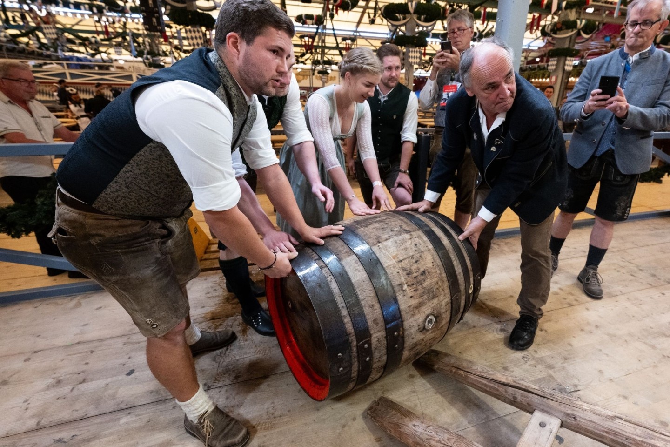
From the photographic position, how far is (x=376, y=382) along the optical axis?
1.66 meters

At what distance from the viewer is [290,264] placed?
4.13 ft

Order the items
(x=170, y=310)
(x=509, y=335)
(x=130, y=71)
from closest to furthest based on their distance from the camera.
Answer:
(x=170, y=310) < (x=509, y=335) < (x=130, y=71)

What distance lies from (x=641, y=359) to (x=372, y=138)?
6.80 ft

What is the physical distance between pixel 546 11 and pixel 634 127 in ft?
17.8

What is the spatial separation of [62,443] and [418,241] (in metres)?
1.76

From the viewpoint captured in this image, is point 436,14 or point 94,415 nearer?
point 94,415

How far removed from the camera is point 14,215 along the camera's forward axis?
2197 mm

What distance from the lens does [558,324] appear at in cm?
205

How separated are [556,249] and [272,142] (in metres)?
4.46

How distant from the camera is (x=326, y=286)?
1.20 metres

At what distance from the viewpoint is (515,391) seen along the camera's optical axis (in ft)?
4.50

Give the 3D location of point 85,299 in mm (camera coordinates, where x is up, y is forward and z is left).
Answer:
(-546, 2346, 1800)

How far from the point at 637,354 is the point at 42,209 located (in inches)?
150

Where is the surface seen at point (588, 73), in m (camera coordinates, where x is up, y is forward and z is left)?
(0.98, 2.13, -1.67)

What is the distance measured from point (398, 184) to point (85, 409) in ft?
7.10

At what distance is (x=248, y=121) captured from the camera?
3.83 ft

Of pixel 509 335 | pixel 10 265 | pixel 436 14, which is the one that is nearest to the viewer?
pixel 509 335

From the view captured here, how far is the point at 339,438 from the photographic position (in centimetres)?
141

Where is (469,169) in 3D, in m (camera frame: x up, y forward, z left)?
(0.41, 2.47, -1.03)

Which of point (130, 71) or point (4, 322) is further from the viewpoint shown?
point (130, 71)

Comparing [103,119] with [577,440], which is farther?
[577,440]

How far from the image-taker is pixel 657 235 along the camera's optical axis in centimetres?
326
